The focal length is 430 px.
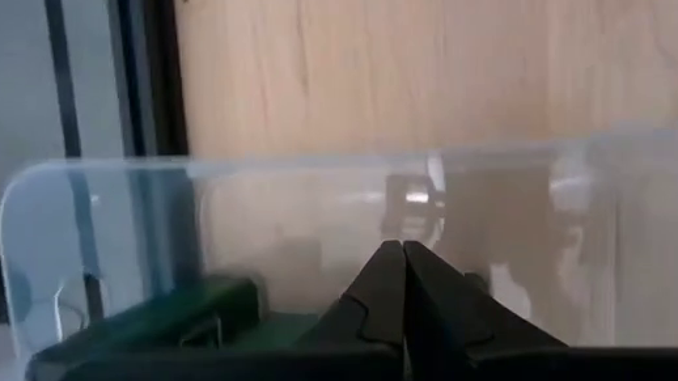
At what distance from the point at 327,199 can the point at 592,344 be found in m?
0.116

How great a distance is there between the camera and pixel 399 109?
0.165 metres

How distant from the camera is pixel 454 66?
156mm

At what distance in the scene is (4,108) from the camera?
4.847 feet

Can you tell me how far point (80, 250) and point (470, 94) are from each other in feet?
0.513

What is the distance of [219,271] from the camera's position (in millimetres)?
202

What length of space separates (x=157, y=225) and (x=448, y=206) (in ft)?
0.411

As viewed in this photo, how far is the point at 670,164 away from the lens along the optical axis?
0.441 feet

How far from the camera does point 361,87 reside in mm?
169

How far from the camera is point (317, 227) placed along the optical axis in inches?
7.25

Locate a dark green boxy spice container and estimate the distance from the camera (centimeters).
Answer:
(152,333), 14.3 centimeters

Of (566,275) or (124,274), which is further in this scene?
(124,274)

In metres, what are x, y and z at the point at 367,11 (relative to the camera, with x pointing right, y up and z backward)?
(0.011, 0.070, -0.165)

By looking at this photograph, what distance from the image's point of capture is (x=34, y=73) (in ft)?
4.612

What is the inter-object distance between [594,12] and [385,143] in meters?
0.085

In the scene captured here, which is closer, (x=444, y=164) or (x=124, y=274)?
(x=444, y=164)

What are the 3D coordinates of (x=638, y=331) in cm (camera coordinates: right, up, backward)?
(10.7, -5.0, -14.4)

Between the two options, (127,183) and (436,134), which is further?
(127,183)
